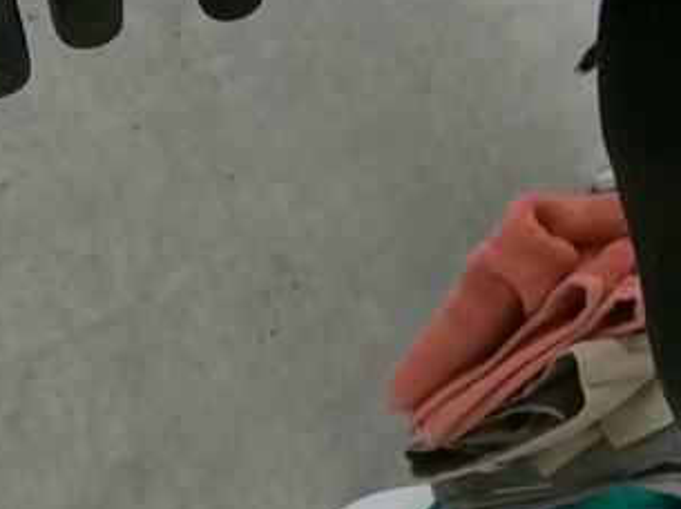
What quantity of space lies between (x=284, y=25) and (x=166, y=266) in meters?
0.425

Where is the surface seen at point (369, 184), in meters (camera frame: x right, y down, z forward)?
(0.036, -0.091, 1.192)

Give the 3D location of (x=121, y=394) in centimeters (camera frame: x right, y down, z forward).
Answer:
(-20.1, 12.8, 78.3)

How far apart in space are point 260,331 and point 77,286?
23.1 centimetres

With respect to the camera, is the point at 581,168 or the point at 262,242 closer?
the point at 262,242

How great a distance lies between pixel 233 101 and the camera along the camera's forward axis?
1.030 meters

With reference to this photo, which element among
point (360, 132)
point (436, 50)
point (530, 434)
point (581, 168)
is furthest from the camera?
point (581, 168)

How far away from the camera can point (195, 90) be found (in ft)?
3.245

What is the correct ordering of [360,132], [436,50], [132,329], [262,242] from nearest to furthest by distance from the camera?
[132,329] → [262,242] → [360,132] → [436,50]

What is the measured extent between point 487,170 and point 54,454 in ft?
3.066

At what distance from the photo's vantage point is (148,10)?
0.969 meters

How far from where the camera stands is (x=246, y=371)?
91.3 cm

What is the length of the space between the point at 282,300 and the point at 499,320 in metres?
0.406

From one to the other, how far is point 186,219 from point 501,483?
44.6 centimetres

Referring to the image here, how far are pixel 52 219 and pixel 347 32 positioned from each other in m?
0.610

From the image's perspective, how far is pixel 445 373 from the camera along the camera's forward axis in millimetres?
646

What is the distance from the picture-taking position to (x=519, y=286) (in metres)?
0.612

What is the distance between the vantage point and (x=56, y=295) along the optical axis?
763mm

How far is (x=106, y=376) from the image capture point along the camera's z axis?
77.6cm

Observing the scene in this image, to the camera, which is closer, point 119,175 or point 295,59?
point 119,175

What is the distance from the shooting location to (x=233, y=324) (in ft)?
3.016

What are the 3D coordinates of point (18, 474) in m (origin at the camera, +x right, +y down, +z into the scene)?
(-0.262, 0.179, 0.680)

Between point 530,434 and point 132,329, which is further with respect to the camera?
point 132,329
